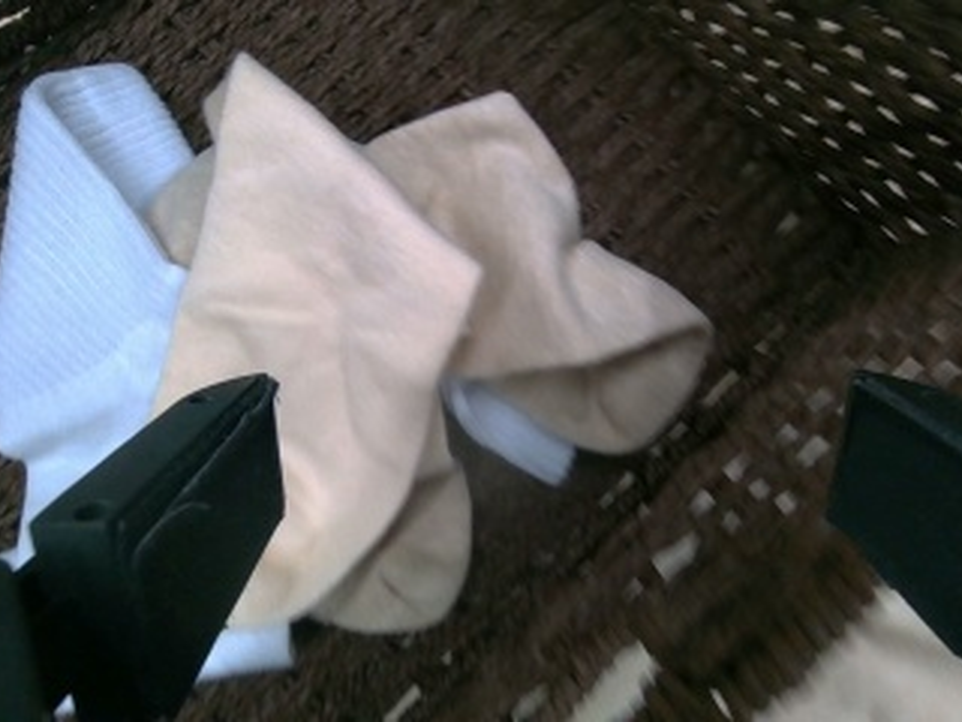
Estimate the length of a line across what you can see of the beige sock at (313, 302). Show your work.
True size ≈ 12.5 cm
Edges: (302, 611), (320, 118)
Apparent size = √((320 − 302)² + (611 − 118)²) = 493 px
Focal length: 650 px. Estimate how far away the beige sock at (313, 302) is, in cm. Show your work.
Depth = focal length × true size / apparent size = 650 × 12.5 / 493 = 16.5 cm
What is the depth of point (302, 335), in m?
0.174
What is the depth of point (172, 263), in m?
0.181
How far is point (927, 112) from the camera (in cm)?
16.6
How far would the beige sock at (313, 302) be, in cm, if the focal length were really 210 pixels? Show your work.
Depth = focal length × true size / apparent size = 210 × 12.5 / 493 = 5.3 cm
